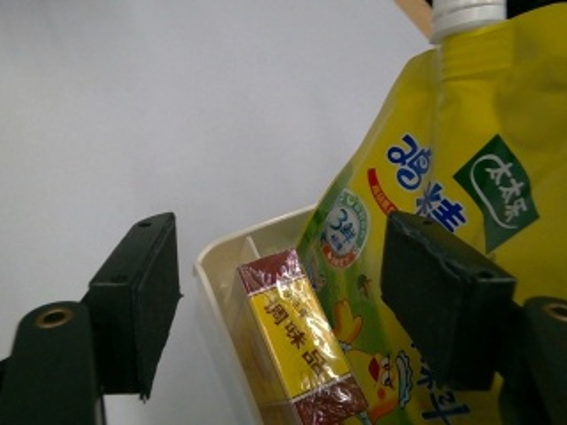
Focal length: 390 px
is the point at <22, 208> further away than 500 millimeters from cam
[1] Yes [2] No
[2] No
Distance from the yellow spout pouch near <484, 186> to the point at <22, 208>?
[1] 490 millimeters [2] 153 millimeters [3] 86 millimeters [4] 274 millimeters
[4] 274 millimeters
How far into the scene is the yellow spout pouch near <484, 186>, counting from the camera?
[1] 126 millimeters [2] 248 millimeters
[1] 126 millimeters
For this image, determine the depth of the small yellow box near <298, 340>.
[1] 270 millimeters [2] 62 millimeters [3] 129 millimeters [4] 30 millimeters
[3] 129 millimeters
Tell me if the point at <440, 41> is beyond 80 millimeters from the camera.
[1] No [2] Yes
[2] Yes
